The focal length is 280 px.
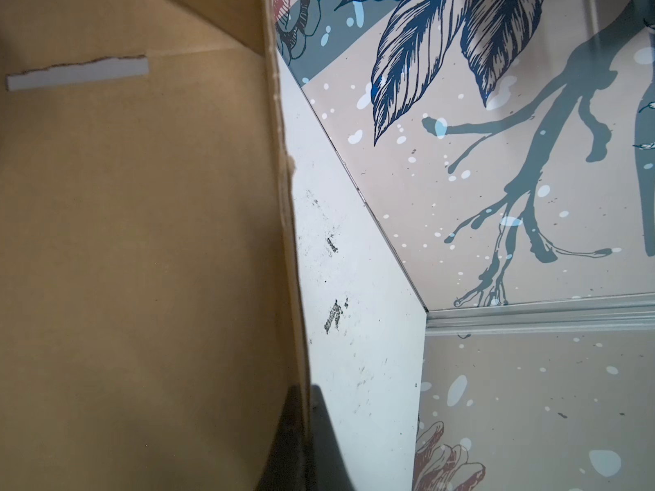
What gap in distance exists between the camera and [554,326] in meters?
0.57

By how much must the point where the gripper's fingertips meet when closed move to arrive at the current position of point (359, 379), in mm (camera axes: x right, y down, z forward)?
(51, 122, 291)

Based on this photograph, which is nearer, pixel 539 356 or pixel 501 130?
pixel 501 130

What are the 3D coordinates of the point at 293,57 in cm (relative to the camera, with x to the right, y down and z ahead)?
(-5.5, -27.7, 42.6)

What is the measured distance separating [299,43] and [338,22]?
6.4cm

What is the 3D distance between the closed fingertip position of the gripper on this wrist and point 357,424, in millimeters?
319

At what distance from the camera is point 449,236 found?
0.56m

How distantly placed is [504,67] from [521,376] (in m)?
0.49

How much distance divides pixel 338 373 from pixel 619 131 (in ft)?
1.52

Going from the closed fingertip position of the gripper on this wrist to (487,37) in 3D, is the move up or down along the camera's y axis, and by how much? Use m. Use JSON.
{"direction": "up", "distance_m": 0.297}

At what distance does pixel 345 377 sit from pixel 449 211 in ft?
1.11

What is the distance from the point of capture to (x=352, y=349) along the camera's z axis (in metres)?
0.39

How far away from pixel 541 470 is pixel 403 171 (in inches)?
18.78

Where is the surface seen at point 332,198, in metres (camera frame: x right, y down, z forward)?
(0.006, -0.068, 0.424)

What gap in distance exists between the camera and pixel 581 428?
1.485 ft

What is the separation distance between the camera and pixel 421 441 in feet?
1.80

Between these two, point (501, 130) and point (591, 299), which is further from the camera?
point (591, 299)

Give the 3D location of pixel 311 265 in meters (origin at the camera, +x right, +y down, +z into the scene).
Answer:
(-0.022, 0.023, 0.350)

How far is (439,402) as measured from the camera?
0.58 meters

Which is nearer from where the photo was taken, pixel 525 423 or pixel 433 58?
pixel 433 58

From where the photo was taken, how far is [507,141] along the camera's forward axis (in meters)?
0.43

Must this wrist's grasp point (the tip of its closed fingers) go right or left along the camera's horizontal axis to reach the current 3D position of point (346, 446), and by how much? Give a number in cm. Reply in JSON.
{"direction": "right", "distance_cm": 3.0}

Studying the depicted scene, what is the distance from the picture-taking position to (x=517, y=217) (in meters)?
0.50

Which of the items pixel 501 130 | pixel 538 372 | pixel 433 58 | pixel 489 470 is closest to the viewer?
pixel 433 58

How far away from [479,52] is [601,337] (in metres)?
0.49

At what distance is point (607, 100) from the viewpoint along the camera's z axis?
371 mm

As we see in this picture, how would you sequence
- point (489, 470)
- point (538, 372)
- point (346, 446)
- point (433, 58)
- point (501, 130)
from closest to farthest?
1. point (346, 446)
2. point (433, 58)
3. point (501, 130)
4. point (489, 470)
5. point (538, 372)
